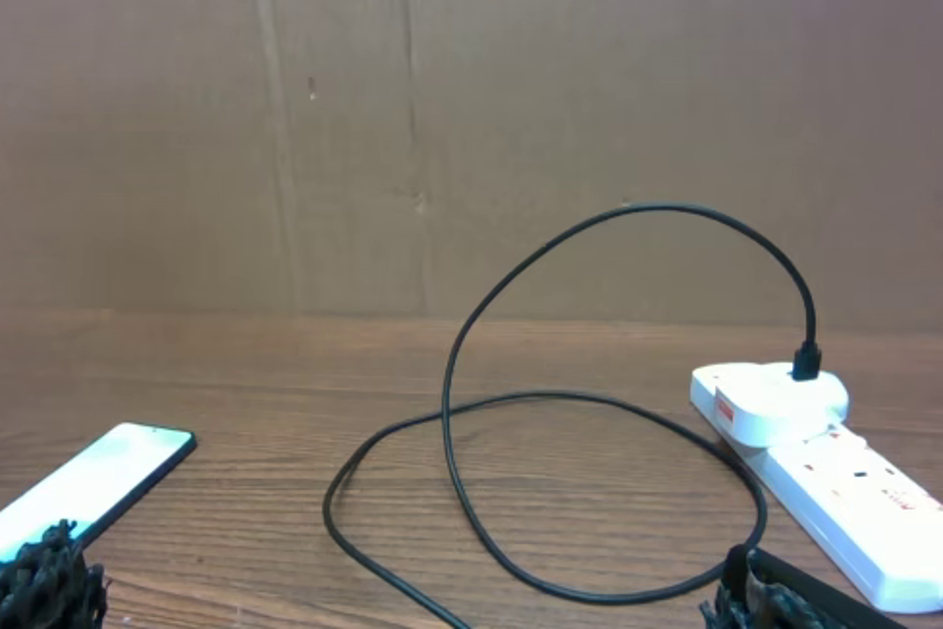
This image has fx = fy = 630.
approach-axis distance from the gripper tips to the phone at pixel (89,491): 26.2 centimetres.
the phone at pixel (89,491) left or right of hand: Left.
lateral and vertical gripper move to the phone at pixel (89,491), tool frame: Left: 21.9 centimetres, down: 18.9 centimetres.
